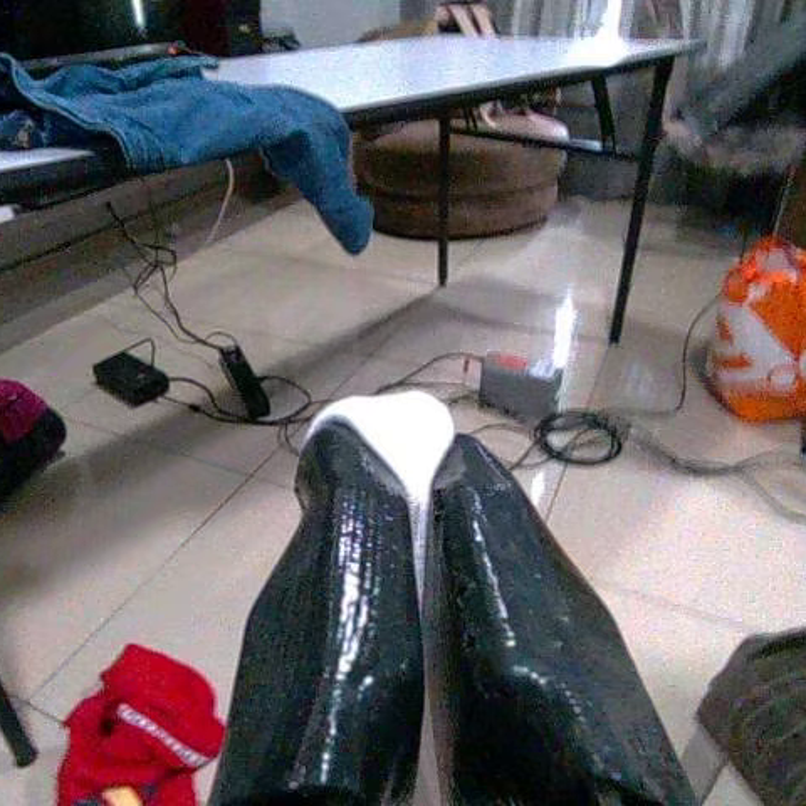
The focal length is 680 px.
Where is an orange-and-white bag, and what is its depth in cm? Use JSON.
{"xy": [761, 331], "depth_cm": 120.1}
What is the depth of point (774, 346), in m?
1.202
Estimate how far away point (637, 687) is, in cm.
6.2
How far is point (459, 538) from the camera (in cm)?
7.3
